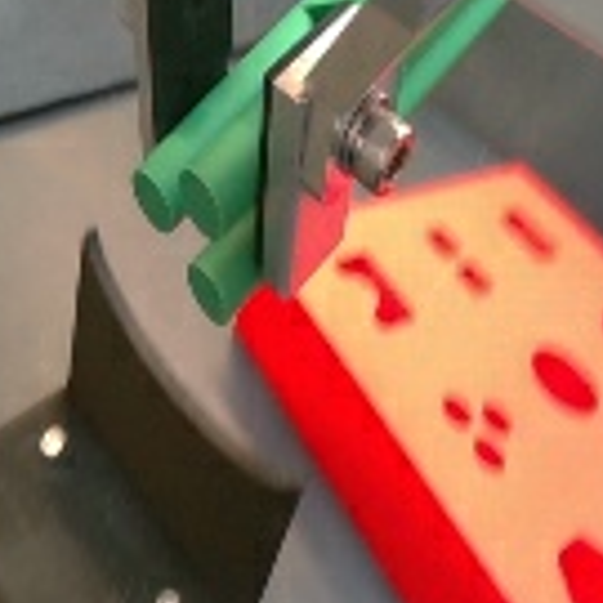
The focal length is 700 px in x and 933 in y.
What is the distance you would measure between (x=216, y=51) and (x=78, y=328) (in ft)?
0.60

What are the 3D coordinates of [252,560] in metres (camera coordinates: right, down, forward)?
(-0.019, 0.074, 0.263)

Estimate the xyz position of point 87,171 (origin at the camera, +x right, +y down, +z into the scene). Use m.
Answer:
(-0.136, -0.062, 0.431)

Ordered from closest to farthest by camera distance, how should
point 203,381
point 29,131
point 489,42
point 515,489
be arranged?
point 515,489 < point 203,381 < point 29,131 < point 489,42

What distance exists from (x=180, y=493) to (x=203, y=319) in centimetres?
11.8

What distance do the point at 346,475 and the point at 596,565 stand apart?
0.351ft

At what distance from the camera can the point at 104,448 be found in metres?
0.30

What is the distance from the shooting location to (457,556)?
11.41 inches

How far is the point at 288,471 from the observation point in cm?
34.3

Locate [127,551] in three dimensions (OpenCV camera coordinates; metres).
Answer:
(-0.072, 0.077, 0.278)

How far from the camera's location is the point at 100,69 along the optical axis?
0.48 meters

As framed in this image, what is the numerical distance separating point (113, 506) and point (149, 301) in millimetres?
113

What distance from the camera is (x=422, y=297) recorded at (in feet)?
1.23

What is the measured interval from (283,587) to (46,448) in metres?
0.11

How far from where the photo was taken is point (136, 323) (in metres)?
0.28

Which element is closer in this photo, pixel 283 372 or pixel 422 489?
pixel 422 489

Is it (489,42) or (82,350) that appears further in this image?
(489,42)

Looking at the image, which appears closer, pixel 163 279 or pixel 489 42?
pixel 163 279

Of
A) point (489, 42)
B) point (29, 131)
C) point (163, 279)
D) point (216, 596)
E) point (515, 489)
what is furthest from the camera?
point (489, 42)

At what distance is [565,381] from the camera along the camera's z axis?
1.214 ft

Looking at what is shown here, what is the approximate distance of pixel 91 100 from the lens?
48.0 cm

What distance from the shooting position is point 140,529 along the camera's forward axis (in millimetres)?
286

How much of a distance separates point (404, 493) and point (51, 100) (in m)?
0.30
